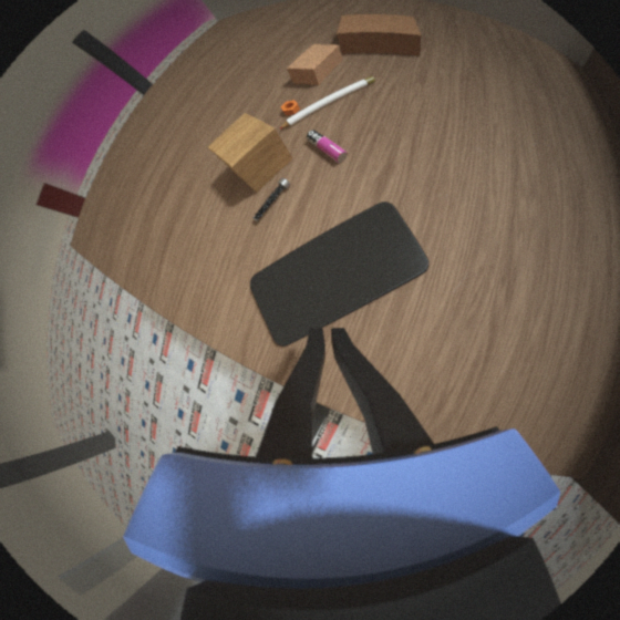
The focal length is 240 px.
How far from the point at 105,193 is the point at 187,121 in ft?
0.820

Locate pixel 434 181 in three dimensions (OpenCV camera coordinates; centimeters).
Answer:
(11.9, -12.3, 18.5)

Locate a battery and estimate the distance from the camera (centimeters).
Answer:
(327, 146), 20.0 centimeters

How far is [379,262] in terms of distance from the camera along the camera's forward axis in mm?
190

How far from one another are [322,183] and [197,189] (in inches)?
6.45

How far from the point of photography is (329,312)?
0.654 ft

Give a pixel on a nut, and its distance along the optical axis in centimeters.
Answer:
(290, 105), 22.4 centimeters

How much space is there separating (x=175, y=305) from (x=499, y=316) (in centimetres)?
34.0

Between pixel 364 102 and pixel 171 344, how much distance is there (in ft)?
5.262

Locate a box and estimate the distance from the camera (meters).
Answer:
[314,64], 0.191 meters

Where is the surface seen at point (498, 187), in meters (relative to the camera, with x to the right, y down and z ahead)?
(0.189, -0.122, 0.166)

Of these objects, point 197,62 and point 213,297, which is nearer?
point 213,297

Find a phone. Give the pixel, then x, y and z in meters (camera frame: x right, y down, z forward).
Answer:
[338, 272], at (0.024, -0.031, 0.199)

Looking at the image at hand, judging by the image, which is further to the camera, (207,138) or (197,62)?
(197,62)

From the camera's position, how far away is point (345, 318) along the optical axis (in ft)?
0.668

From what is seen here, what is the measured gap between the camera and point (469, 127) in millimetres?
172

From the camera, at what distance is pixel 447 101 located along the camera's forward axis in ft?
0.581

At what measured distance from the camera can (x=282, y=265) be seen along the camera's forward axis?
21.2 cm

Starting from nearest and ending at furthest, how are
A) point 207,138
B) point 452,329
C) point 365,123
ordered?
1. point 452,329
2. point 365,123
3. point 207,138

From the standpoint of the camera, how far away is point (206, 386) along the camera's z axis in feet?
4.259

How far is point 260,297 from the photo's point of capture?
21.6 cm

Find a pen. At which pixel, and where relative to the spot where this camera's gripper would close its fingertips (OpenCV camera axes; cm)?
(328, 101), offset (1.1, -26.2, 6.5)

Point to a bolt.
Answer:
(272,197)
